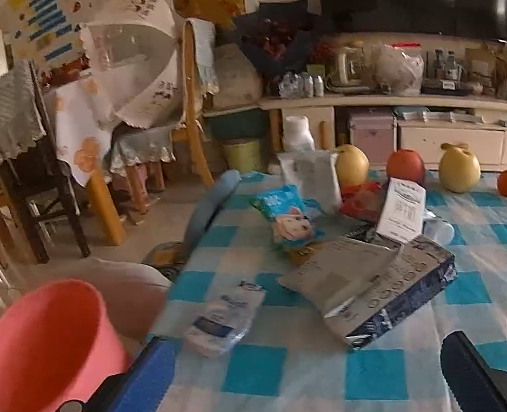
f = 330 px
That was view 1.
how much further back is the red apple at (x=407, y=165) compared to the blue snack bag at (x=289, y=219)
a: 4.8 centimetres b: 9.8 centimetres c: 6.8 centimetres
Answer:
c: 6.8 centimetres
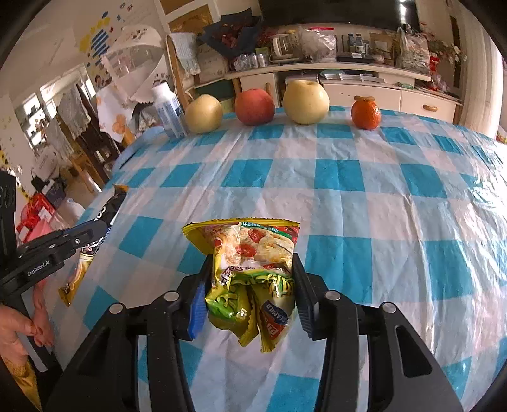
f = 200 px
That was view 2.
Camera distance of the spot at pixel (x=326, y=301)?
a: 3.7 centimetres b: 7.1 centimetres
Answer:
b: 7.1 centimetres
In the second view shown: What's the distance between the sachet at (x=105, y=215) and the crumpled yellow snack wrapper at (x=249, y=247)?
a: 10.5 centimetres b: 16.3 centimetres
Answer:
b: 16.3 centimetres
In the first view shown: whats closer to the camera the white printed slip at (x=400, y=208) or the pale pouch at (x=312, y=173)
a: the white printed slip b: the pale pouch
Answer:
a: the white printed slip
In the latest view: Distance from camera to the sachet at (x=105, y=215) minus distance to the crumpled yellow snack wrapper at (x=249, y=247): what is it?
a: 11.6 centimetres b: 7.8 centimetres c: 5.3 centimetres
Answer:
c: 5.3 centimetres
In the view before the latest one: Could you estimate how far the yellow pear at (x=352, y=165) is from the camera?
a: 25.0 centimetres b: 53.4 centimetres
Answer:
b: 53.4 centimetres
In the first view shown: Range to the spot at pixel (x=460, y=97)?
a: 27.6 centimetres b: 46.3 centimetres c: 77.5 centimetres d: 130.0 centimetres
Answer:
d: 130.0 centimetres
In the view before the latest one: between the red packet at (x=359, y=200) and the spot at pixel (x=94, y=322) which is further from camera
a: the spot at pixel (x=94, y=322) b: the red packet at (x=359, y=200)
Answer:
b: the red packet at (x=359, y=200)
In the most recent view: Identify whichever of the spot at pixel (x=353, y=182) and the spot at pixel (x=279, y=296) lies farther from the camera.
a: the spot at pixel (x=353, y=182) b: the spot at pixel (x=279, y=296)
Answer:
a: the spot at pixel (x=353, y=182)
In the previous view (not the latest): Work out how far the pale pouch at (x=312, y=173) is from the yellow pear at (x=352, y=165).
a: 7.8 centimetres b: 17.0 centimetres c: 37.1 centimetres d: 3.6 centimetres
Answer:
a: 7.8 centimetres
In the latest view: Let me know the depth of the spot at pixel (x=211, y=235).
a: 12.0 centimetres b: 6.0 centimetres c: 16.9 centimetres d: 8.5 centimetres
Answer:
a: 12.0 centimetres
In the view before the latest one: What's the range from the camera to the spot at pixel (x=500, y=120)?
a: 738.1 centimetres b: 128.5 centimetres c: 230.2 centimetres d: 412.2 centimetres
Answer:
b: 128.5 centimetres
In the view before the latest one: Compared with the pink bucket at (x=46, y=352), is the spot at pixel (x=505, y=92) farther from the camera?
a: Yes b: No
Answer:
a: Yes
